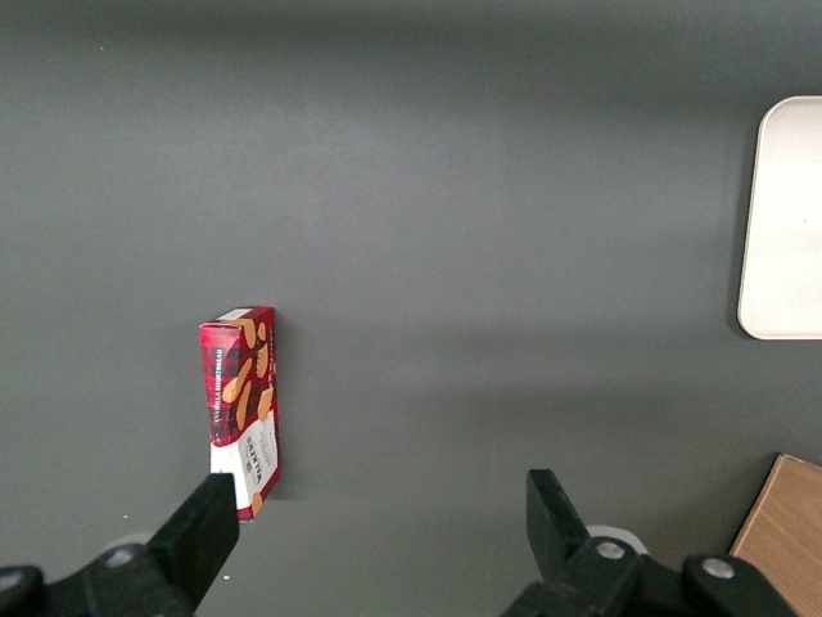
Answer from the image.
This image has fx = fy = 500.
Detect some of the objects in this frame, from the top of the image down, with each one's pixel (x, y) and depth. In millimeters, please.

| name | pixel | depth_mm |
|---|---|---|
| white plastic tray | [781, 280] | 555 |
| red cookie box | [236, 346] | 457 |
| brown wooden box | [781, 535] | 543 |

